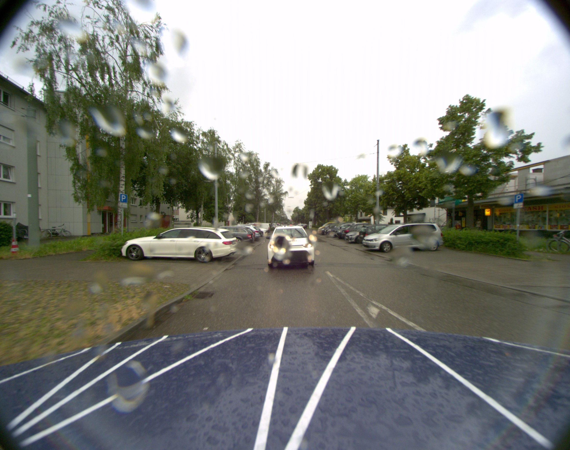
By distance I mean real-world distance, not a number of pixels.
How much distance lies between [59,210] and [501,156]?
112 ft

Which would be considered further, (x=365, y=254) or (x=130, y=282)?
(x=365, y=254)

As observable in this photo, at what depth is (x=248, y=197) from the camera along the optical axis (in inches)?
1544

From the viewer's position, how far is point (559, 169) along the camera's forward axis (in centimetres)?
1499

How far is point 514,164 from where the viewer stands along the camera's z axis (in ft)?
47.3

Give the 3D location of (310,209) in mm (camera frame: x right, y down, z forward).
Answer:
(7278, -5298, 59808)

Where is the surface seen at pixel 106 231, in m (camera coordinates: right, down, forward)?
(-19.07, 0.43, 21.25)

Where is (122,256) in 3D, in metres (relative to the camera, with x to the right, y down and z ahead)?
(-6.88, 1.25, 8.43)

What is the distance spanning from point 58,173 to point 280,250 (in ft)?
76.1

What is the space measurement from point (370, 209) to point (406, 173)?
1796 cm

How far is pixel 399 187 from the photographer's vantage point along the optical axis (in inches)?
966

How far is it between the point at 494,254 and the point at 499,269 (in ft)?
11.1

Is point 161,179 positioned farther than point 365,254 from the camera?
Yes

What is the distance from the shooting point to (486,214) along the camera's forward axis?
20.3 meters

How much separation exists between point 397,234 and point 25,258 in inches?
672

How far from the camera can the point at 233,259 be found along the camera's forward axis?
9.90 metres

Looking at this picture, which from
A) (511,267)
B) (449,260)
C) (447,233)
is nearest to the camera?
(511,267)

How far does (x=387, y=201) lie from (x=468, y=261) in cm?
1606

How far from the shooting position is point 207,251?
8271 millimetres

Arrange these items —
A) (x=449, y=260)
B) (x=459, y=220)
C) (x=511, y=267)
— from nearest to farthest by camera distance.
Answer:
(x=511, y=267)
(x=449, y=260)
(x=459, y=220)

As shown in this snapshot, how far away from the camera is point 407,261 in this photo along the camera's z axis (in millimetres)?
9124

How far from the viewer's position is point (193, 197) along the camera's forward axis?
29.8 metres

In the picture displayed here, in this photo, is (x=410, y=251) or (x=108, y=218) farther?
(x=108, y=218)
